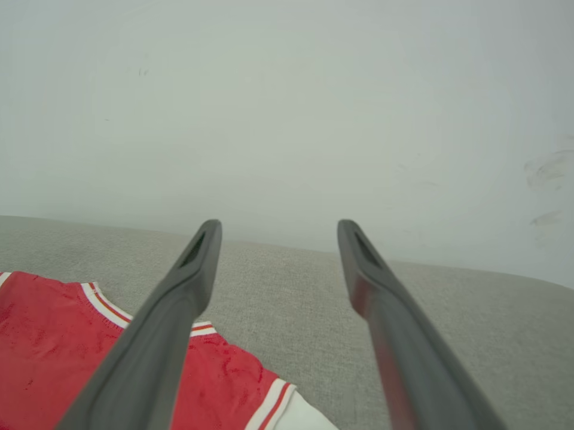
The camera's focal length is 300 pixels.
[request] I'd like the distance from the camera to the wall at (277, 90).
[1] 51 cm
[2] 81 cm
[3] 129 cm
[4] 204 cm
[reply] [1]
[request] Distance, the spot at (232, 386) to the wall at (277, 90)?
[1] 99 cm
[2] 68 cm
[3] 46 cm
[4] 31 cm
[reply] [3]
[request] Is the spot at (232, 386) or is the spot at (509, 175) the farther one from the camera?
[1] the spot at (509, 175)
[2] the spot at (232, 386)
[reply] [1]
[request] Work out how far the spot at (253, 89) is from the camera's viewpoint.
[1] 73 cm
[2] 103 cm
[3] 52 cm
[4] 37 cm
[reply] [3]
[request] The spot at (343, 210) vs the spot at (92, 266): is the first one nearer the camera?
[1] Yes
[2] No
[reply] [2]
